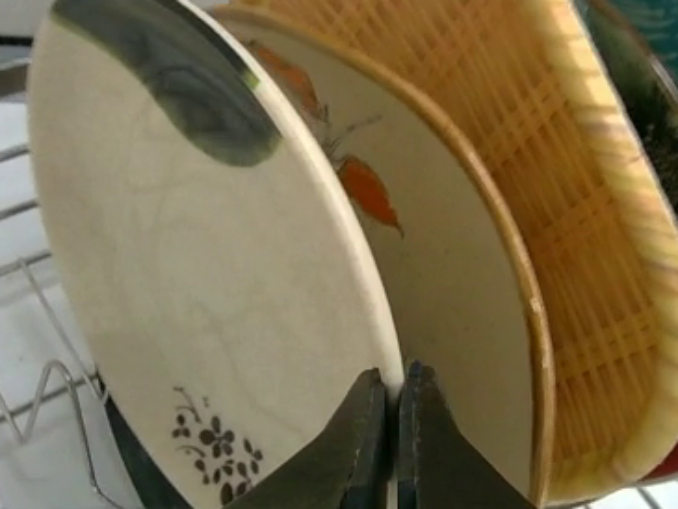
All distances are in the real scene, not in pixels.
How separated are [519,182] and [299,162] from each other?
87 mm

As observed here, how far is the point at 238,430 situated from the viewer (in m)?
0.203

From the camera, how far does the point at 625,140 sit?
0.555 feet

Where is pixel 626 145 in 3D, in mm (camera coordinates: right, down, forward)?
(68, -26, 169)

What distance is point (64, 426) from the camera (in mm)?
321

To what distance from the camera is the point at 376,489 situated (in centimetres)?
8.5

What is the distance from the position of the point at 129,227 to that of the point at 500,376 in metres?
0.106

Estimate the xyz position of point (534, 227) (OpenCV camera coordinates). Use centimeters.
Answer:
(5.5, -0.8, 20.2)

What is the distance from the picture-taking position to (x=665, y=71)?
19.0cm

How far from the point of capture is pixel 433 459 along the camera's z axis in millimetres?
93

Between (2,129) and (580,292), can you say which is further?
(2,129)

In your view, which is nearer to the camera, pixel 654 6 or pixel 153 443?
pixel 654 6

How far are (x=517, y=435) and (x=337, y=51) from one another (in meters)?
0.104

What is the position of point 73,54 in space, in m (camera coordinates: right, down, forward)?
(-0.062, -0.047, 0.183)

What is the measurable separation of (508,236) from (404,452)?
0.075 meters

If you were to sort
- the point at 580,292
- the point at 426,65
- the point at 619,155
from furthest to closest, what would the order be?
the point at 426,65
the point at 580,292
the point at 619,155

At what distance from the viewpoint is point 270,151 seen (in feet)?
0.483

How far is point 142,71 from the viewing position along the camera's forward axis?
17.1 centimetres

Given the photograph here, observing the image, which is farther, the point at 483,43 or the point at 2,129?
the point at 2,129

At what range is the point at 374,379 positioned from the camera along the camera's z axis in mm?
133

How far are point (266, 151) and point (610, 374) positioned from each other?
10.9 cm

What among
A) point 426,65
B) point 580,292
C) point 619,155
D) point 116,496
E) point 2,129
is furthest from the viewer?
point 2,129

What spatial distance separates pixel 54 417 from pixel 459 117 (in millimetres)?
219
